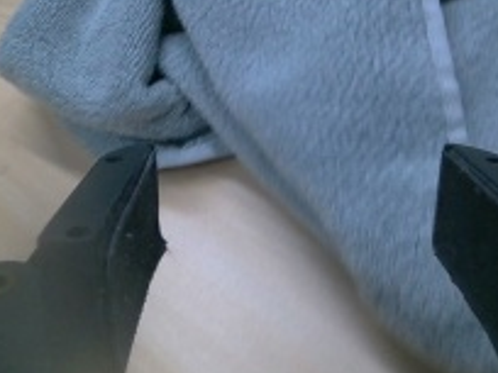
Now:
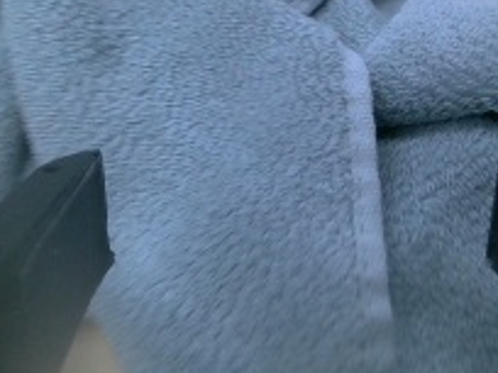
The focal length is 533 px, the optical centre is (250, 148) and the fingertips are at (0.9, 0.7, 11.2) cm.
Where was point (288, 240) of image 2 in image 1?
[379, 49]
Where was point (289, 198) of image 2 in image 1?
[376, 25]
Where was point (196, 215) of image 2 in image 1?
[310, 47]
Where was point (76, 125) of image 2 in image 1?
out of view
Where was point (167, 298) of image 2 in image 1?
[301, 86]
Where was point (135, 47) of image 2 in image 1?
out of view
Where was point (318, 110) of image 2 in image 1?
out of view
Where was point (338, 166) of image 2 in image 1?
[413, 3]
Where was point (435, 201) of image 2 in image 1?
[480, 33]
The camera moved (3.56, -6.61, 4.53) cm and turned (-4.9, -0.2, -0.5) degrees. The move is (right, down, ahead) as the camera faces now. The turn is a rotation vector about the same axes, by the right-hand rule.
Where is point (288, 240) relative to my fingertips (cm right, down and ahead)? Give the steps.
Match in image 1: (379, 49)
Lens distortion: small
Corrected for the turn = (379, 49) rotated by (4.9, 0.2, 0.5) degrees = (385, 2)
Shift in y = 2 − 240 = -238 px
Pixels from centre = 2 − 148 = -146 px
Depth = (focal length × move down − pixels from centre × move ahead) ÷ shift = (533 × (-6.61) − (-146) × 4.53) ÷ (-238) = (-3523.13 − (-661.38)) ÷ (-238) = -2861.75 ÷ (-238) = 12.0 cm
Right of the camera = (x − centre x) × depth ÷ focal length = (288 − 250) × 12.0 ÷ 533 = 0.9 cm
Down from the camera = (y − centre y) × depth ÷ focal length = (240 − 148) × 12.0 ÷ 533 = 2.1 cm
From the fingertips = (right, down, depth) − fingertips = (0.9, 2.1, 12.0) − (0.9, 0.7, 11.2) = (0.0, 1.4, 0.8) cm
Would the fingertips close on that exact spot? maybe
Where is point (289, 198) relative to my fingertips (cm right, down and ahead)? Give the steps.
Match in image 1: (376, 25)
Lens distortion: small
Corrected for the turn = (376, 25) rotated by (4.9, 0.2, 0.5) degrees = (382, -23)
Shift in y = -23 − 198 = -221 px
Pixels from centre = -23 − 148 = -171 px
Depth = (focal length × move down − pixels from centre × move ahead) ÷ shift = (533 × (-6.61) − (-171) × 4.53) ÷ (-221) = (-3523.13 − (-774.63)) ÷ (-221) = -2748.5 ÷ (-221) = 12.4 cm
Right of the camera = (x − centre x) × depth ÷ focal length = (289 − 250) × 12.4 ÷ 533 = 0.9 cm
Down from the camera = (y − centre y) × depth ÷ focal length = (198 − 148) × 12.4 ÷ 533 = 1.2 cm
From the fingertips = (right, down, depth) − fingertips = (0.9, 1.2, 12.4) − (0.9, 0.7, 11.2) = (0.0, 0.5, 1.2) cm
Would the fingertips close on that exact spot? maybe
